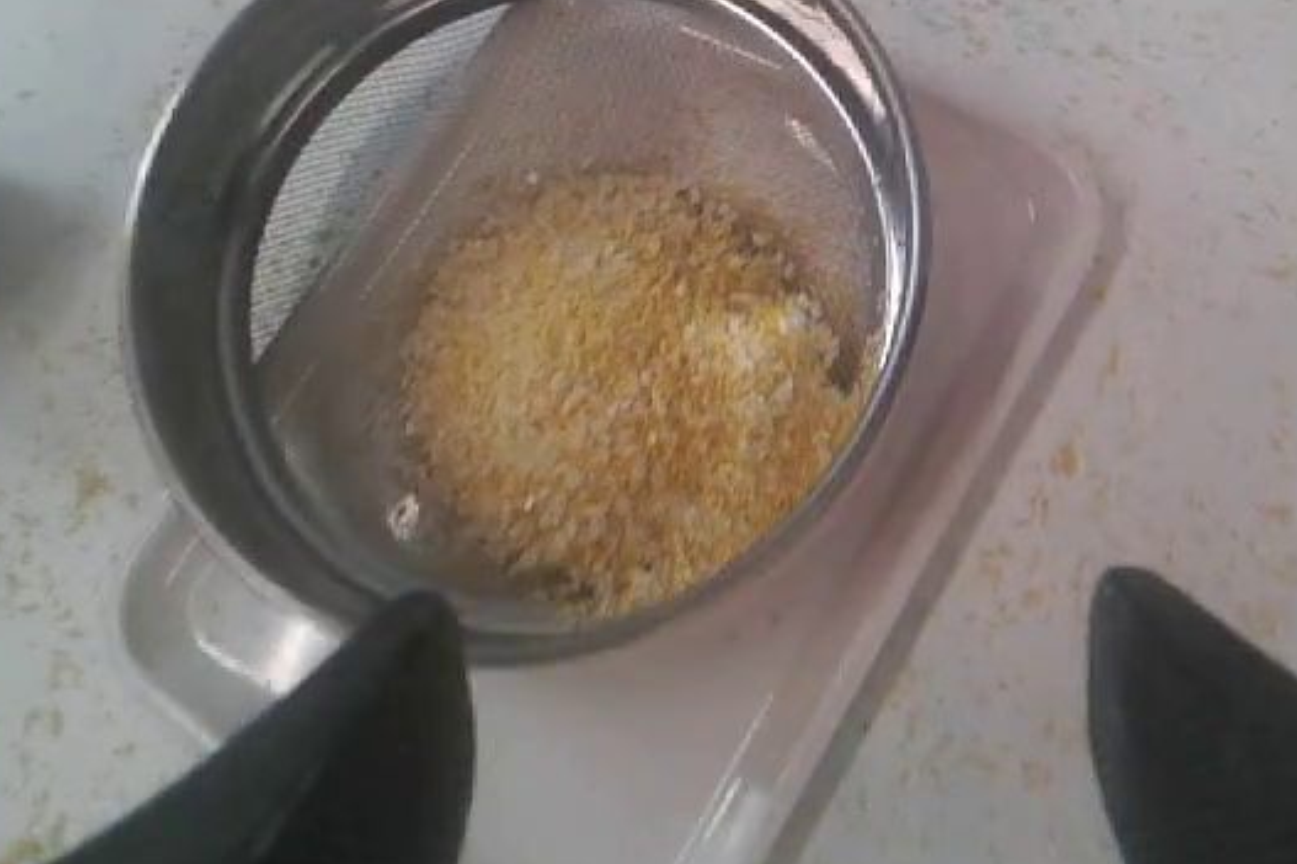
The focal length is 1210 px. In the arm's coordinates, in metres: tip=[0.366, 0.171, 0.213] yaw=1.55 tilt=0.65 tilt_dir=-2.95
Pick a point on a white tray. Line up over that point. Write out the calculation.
White tray: at (646, 766)
Going straight down, the gripper lands at: (857, 703)
Error right in the image ~ -0.054 m
Error up in the image ~ -0.016 m
Image right, in the arm's axes = (cos(yaw), sin(yaw)) = (cos(1.55), sin(1.55)) = (0.021, 1.000)
Image up, in the arm's axes = (-sin(yaw), cos(yaw)) = (-1.000, 0.021)
Move = error right * image right + error up * image up = -0.054 * (0.021, 1.000) + (-0.016) * (-1.000, 0.021) = (0.015, -0.054) m
Goal = tip + move = (0.366, 0.171) + (0.015, -0.054) = (0.381, 0.117) m
Length of the move = sqrt(0.015**2 + (-0.054)**2) = 0.056 m
Lined up already (within 0.02 m)? 0.056 >= 0.02, so no
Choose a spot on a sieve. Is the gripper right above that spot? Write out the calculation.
Sieve: at (503, 33)
Going straight down, the gripper lands at: (857, 703)
Error right in the image ~ -0.106 m
Error up in the image ~ 0.194 m
Image right, in the arm's axes = (cos(yaw), sin(yaw)) = (cos(1.55), sin(1.55)) = (0.021, 1.000)
Image up, in the arm's axes = (-sin(yaw), cos(yaw)) = (-1.000, 0.021)
Move = error right * image right + error up * image up = -0.106 * (0.021, 1.000) + 0.194 * (-1.000, 0.021) = (-0.196, -0.102) m
Goal = tip + move = (0.366, 0.171) + (-0.196, -0.102) = (0.170, 0.069) m
Length of the move = sqrt((-0.196)**2 + (-0.102)**2) = 0.221 m
Lined up (within 0.02 m)? 0.221 >= 0.02, so no
